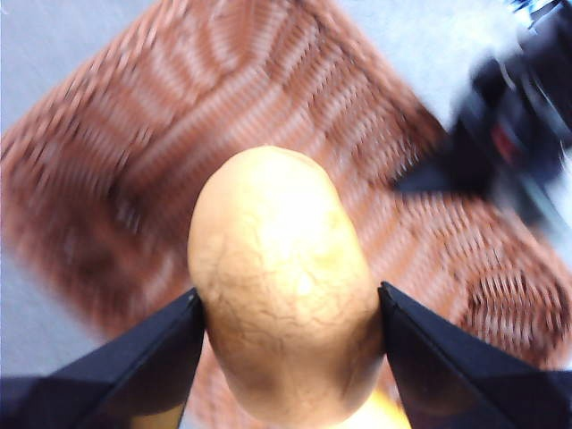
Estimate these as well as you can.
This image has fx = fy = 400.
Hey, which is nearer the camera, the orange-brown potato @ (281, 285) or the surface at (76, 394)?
the surface at (76, 394)

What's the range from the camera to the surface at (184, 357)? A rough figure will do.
around 13 cm

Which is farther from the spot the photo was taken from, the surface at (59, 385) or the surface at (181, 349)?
the surface at (181, 349)

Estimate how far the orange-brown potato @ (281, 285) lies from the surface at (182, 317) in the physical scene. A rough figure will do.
around 3 cm

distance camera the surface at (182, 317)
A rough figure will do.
around 13 cm

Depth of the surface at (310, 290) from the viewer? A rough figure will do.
around 12 cm

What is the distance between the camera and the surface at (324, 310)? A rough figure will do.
around 12 cm

